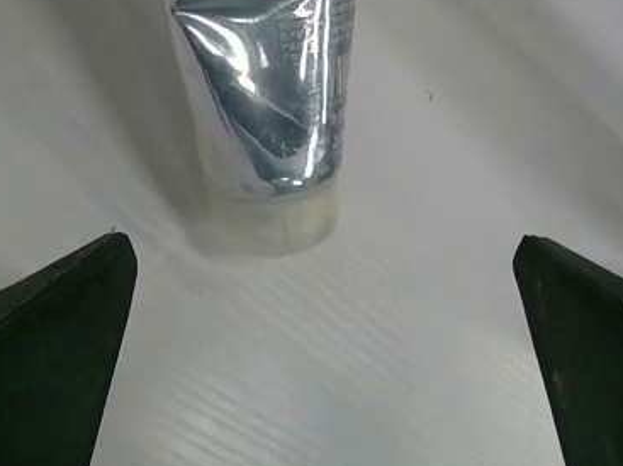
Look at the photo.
Input: Need the closer of the surface at 224,349 and the surface at 416,0 to the camera.
Output: That's the surface at 224,349.
Input: Does the surface at 216,26 sit beyond the 11 centimeters mark from the camera? Reply YES or NO.
Output: YES
Input: Give me the range from the camera to the surface at 292,361.
Output: Estimated at 26.3 centimeters.
Input: I'd like the distance from the camera to the surface at 131,73.
Output: Depth: 24.8 centimeters.
Input: Please determine how far apart the surface at 292,361 and the surface at 416,0 are.
Output: My estimate is 18.9 centimeters.
Input: What is the true 3D distance from the surface at 224,349 to the surface at 34,99?
Output: Roughly 11.2 centimeters in a straight line.
Input: Kindly provide the distance between the surface at 131,73 and the surface at 296,388.
Output: Roughly 13.6 centimeters in a straight line.
